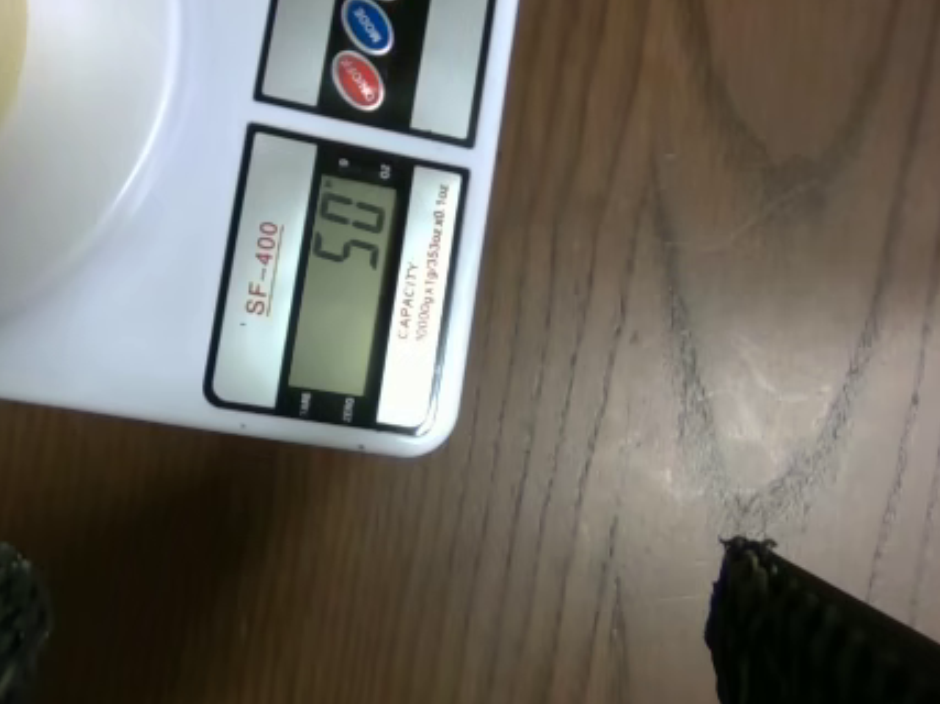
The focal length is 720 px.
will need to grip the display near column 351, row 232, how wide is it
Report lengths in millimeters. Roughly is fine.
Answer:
19 mm
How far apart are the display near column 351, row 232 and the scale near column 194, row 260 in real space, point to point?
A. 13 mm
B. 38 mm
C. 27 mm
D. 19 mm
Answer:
B. 38 mm
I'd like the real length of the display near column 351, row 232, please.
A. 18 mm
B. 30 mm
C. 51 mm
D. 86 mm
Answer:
C. 51 mm
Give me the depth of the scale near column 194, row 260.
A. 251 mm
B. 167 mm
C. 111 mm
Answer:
B. 167 mm
